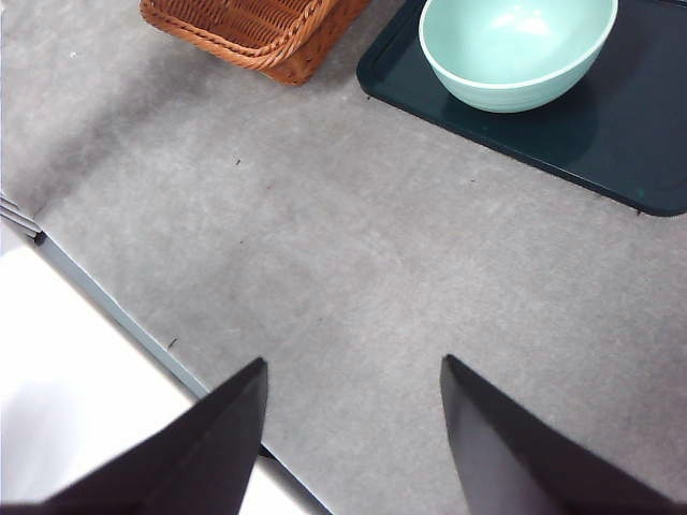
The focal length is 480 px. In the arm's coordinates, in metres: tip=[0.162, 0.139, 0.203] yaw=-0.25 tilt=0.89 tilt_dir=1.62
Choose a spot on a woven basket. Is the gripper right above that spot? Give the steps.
Woven basket: pixel (259, 30)
Spot straight below the gripper: (460, 445)
Offset right in the image ≈ -0.150 m
Offset up in the image ≈ 0.365 m
Image right, in the arm's axes = (cos(yaw), sin(yaw)) = (cos(-0.25), sin(-0.25)) = (0.969, -0.247)
Image up, in the arm's axes = (-sin(yaw), cos(yaw)) = (0.247, 0.969)
Move = offset right · image right + offset up · image up = -0.150 · (0.969, -0.247) + 0.365 · (0.247, 0.969) = (-0.055, 0.391) m
New position = tip + move = (0.162, 0.139) + (-0.055, 0.391) = (0.107, 0.530) m
Distance to move = √((-0.055)² + 0.391²) = 0.395 m
Lined up (within 0.02 m)? 0.395 ≥ 0.02, so no
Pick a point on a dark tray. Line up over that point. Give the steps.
Dark tray: pixel (623, 141)
Spot straight below the gripper: (460, 445)
Offset right in the image ≈ 0.121 m
Offset up in the image ≈ 0.181 m
Image right, in the arm's axes = (cos(yaw), sin(yaw)) = (cos(-0.25), sin(-0.25)) = (0.969, -0.247)
Image up, in the arm's axes = (-sin(yaw), cos(yaw)) = (0.247, 0.969)
Move = offset right · image right + offset up · image up = 0.121 · (0.969, -0.247) + 0.181 · (0.247, 0.969) = (0.162, 0.146) m
New position = tip + move = (0.162, 0.139) + (0.162, 0.146) = (0.324, 0.285) m
Distance to move = √(0.162² + 0.146²) = 0.218 m
Lined up before the move (within 0.02 m)? 0.218 ≥ 0.02, so no
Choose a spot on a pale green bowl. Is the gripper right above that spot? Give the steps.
Pale green bowl: pixel (515, 48)
Spot straight below the gripper: (460, 445)
Offset right in the image ≈ 0.068 m
Offset up in the image ≈ 0.274 m
Image right, in the arm's axes = (cos(yaw), sin(yaw)) = (cos(-0.25), sin(-0.25)) = (0.969, -0.247)
Image up, in the arm's axes = (-sin(yaw), cos(yaw)) = (0.247, 0.969)
Move = offset right · image right + offset up · image up = 0.068 · (0.969, -0.247) + 0.274 · (0.247, 0.969) = (0.134, 0.249) m
New position = tip + move = (0.162, 0.139) + (0.134, 0.249) = (0.296, 0.388) m
Distance to move = √(0.134² + 0.249²) = 0.283 m
Lined up (within 0.02 m)? 0.283 ≥ 0.02, so no
